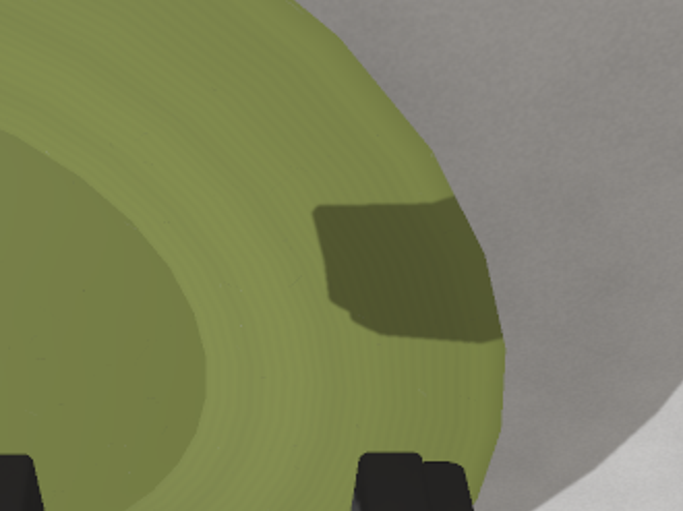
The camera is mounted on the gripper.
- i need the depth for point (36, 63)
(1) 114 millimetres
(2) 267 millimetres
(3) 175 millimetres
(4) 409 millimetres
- 1
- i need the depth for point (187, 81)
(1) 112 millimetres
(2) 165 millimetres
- 1
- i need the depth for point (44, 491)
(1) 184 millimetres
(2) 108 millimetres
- 1
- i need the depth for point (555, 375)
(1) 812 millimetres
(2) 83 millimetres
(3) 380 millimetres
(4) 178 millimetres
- 4
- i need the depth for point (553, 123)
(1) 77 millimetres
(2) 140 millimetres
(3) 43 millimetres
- 2
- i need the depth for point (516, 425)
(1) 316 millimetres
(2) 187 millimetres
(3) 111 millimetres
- 2
